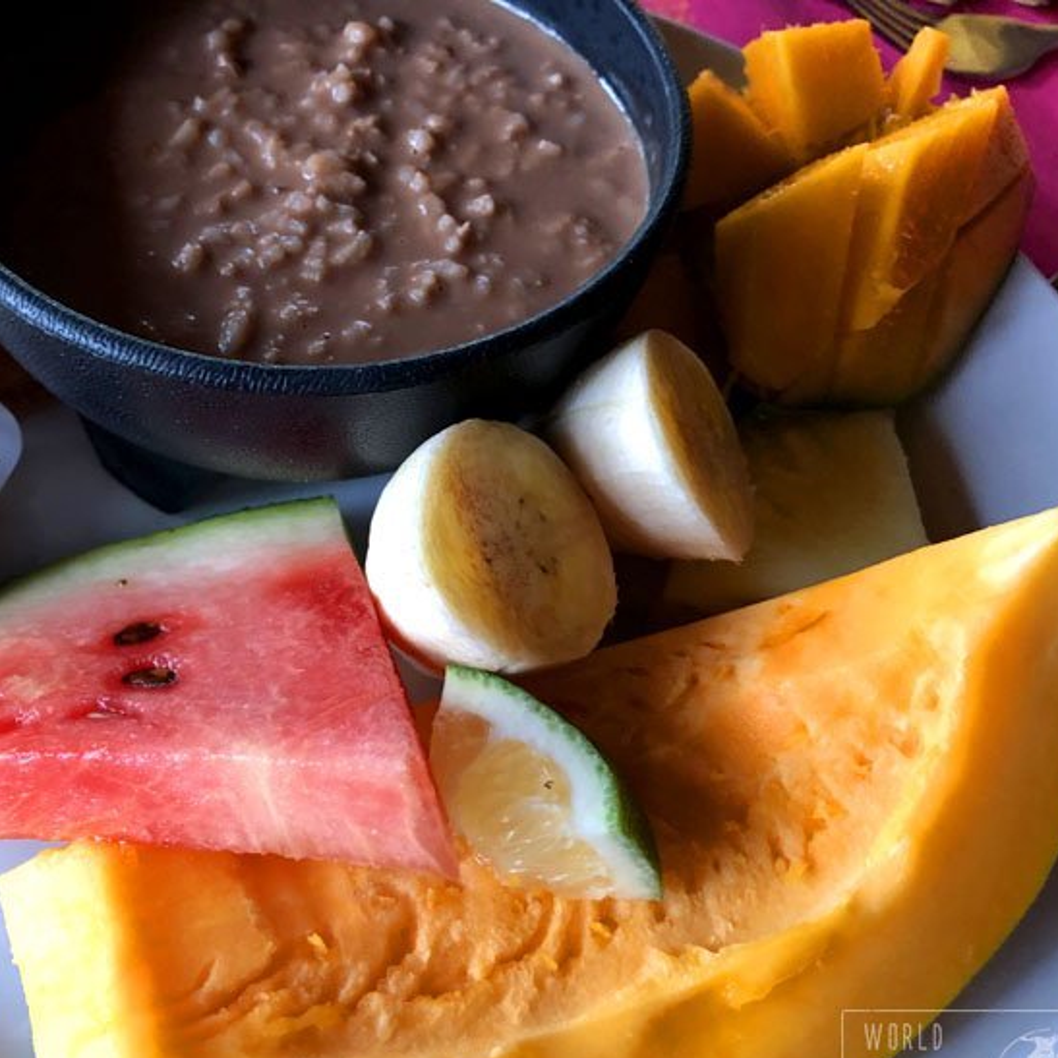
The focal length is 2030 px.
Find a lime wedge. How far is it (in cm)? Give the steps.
Location: (536, 793)
Endpoints: (441, 699), (641, 898)
Apparent size = √((641 − 441)² + (898 − 699)²) = 282 px
True size ≈ 3.7 cm
Depth = focal length × true size / apparent size = 2030 × 3.7 / 282 = 26.6 cm
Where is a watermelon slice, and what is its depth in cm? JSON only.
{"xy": [142, 708], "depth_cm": 27.6}
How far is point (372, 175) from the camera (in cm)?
29.5
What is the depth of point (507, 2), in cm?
32.5
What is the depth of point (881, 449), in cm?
31.8
